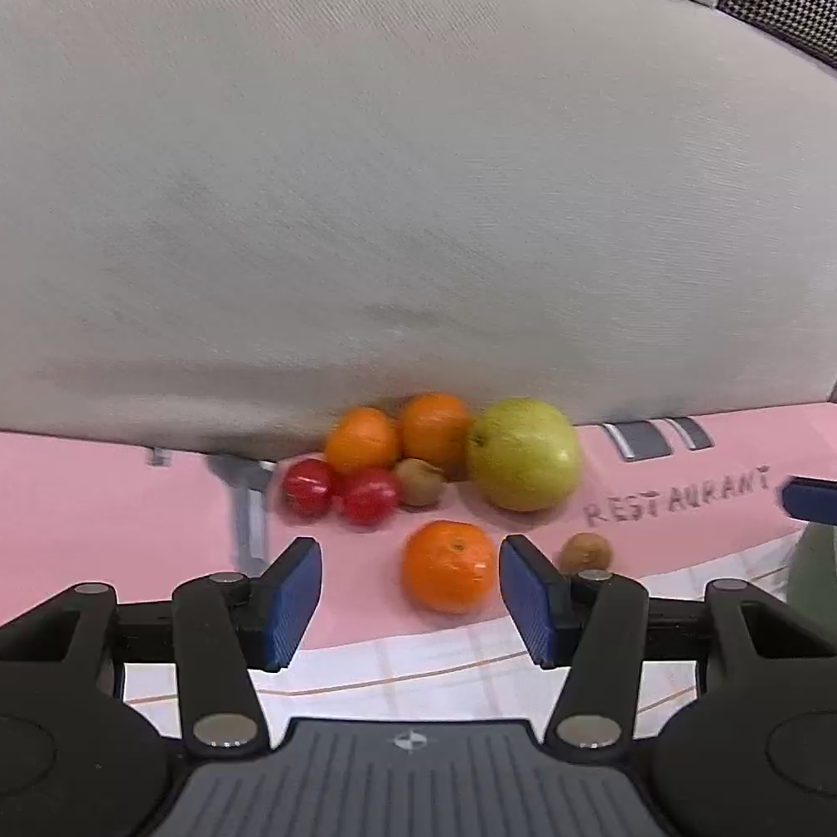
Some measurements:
Q: If you cut the picture in two and binned the half with the part of the pink cloth at (16,512), which half, left or right, did you bin?
a: right
b: left
A: b: left
Q: If this photo were printed and then turned round through a full circle, which side would the pink cloth at (16,512) be on, left or right?
a: right
b: left
A: b: left
